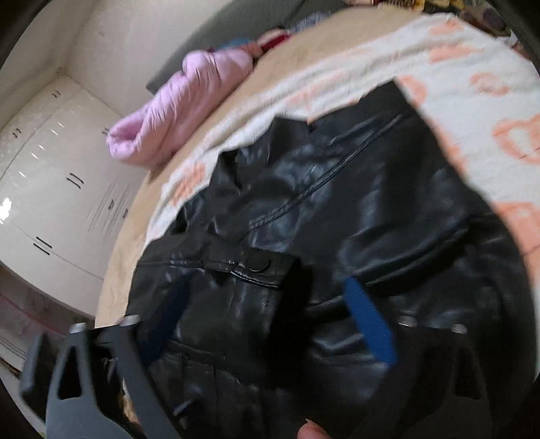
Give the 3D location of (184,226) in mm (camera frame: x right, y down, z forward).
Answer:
(-147, 7, 340)

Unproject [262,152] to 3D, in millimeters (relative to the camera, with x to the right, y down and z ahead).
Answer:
(-9, -105, 301)

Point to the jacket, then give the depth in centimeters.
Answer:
(354, 209), 15.4 centimeters

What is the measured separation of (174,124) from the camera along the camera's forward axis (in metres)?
0.845

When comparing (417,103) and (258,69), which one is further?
(258,69)

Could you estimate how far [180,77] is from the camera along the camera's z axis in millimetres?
805

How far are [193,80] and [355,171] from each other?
0.943 meters

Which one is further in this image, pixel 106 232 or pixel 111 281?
pixel 106 232

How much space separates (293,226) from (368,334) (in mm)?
125

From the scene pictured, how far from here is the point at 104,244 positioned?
1684 mm

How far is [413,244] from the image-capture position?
11.0cm

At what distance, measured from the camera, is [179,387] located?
0.169m

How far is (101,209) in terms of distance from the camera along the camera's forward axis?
1730 mm

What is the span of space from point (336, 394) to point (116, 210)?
2550 millimetres

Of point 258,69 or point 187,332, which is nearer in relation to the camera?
point 187,332

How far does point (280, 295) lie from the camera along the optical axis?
0.447 feet

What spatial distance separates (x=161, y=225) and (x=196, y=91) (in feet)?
2.249

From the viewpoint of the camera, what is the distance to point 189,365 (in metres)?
0.182
